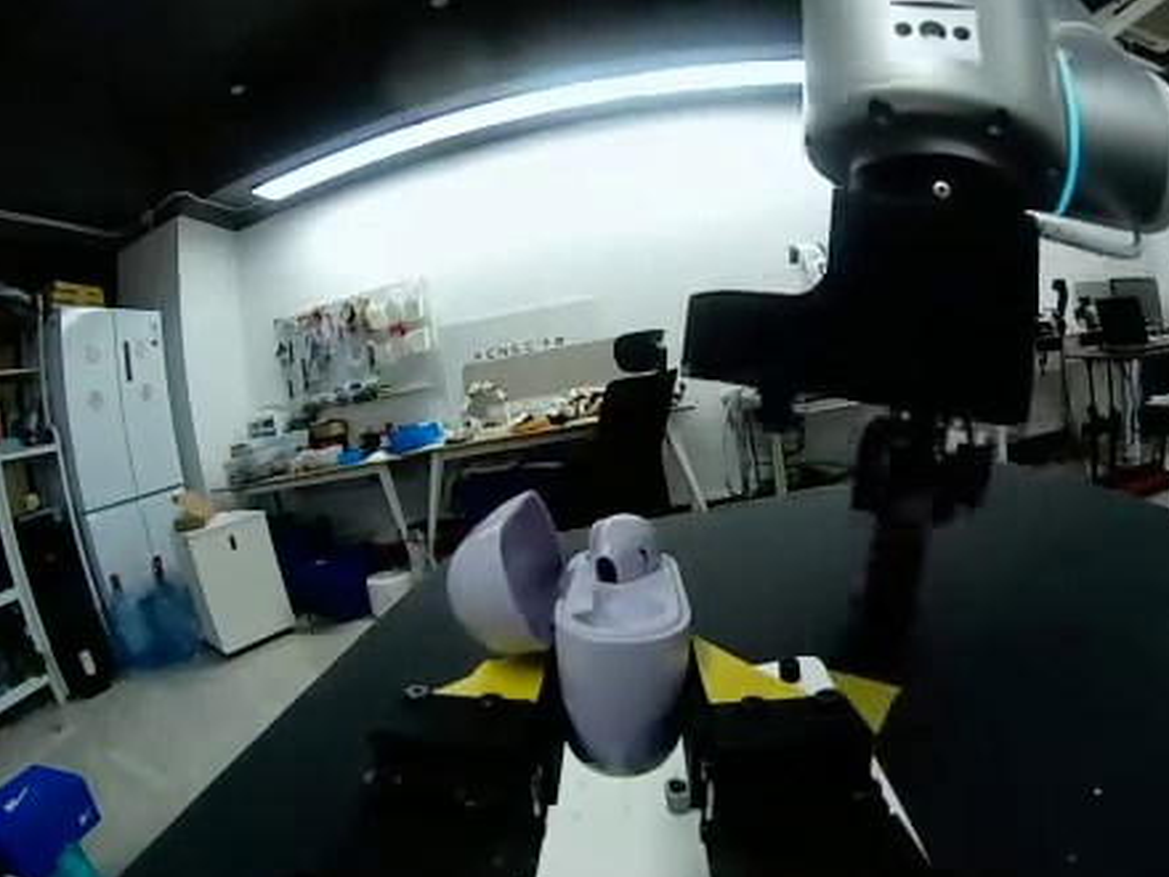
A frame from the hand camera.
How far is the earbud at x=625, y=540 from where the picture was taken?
Approx. 10.4 centimeters.
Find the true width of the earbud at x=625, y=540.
Approx. 1.3 centimeters.
